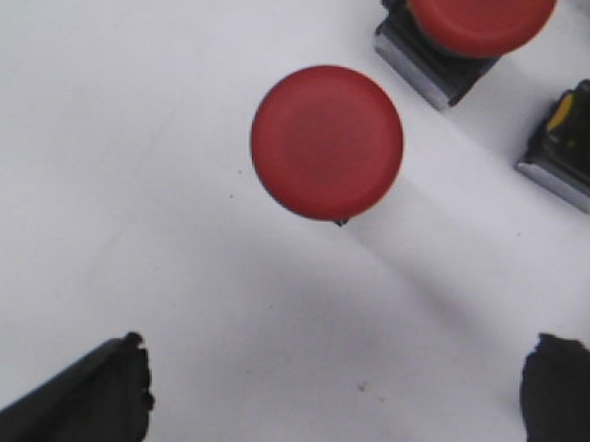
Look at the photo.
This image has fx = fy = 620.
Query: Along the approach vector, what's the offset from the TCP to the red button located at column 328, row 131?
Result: 5.6 centimeters
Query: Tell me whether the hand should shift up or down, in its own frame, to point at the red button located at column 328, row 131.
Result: up
